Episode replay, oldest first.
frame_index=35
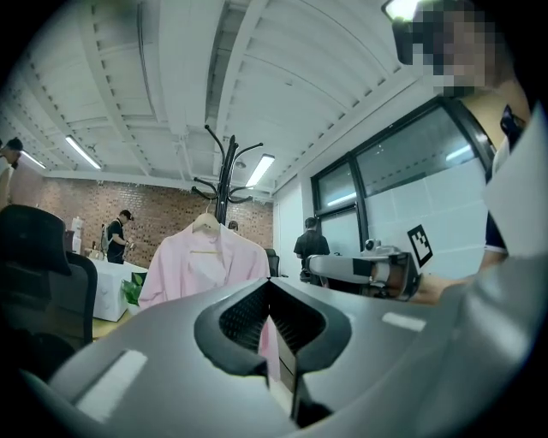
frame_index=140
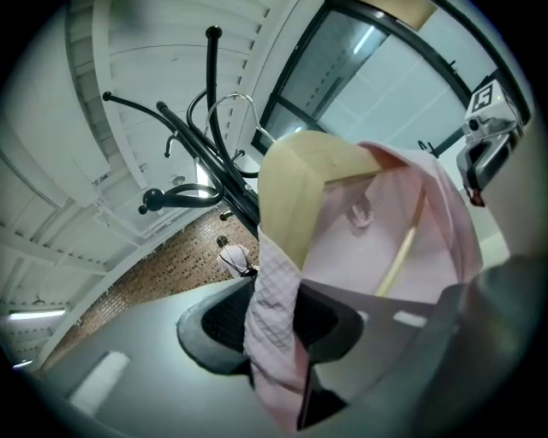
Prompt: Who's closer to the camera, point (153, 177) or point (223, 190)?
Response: point (223, 190)

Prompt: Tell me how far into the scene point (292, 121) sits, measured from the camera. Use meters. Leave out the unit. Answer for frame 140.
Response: 1.74

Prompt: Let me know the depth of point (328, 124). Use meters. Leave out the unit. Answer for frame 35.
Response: 1.67

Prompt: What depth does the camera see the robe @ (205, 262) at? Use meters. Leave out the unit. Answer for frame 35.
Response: 0.39

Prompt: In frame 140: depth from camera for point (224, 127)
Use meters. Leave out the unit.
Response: 1.88

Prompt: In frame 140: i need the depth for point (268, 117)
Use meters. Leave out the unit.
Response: 1.91

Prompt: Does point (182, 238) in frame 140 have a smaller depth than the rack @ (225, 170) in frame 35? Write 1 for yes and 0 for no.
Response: 0

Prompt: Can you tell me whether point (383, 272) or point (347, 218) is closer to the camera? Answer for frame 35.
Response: point (383, 272)

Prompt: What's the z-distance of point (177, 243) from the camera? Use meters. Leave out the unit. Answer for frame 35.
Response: 0.41

